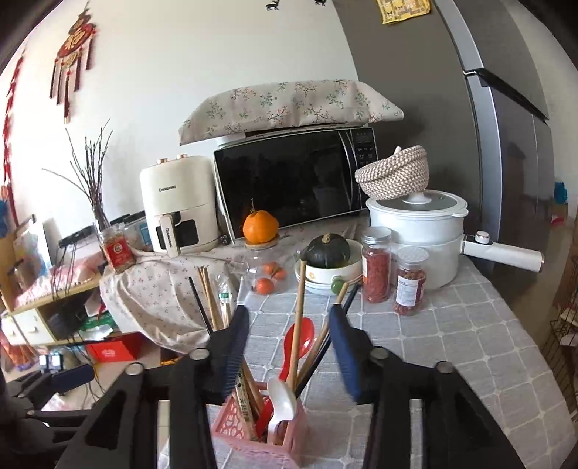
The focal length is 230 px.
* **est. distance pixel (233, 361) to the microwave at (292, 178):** 0.54 m
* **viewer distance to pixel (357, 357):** 0.07 m
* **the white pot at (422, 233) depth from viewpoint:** 0.37 m
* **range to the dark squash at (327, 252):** 0.48 m
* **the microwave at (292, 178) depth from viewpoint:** 0.58 m
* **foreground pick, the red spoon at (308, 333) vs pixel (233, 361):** Pixel (233, 361)
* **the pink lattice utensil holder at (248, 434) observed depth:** 0.17 m
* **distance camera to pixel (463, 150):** 0.45 m
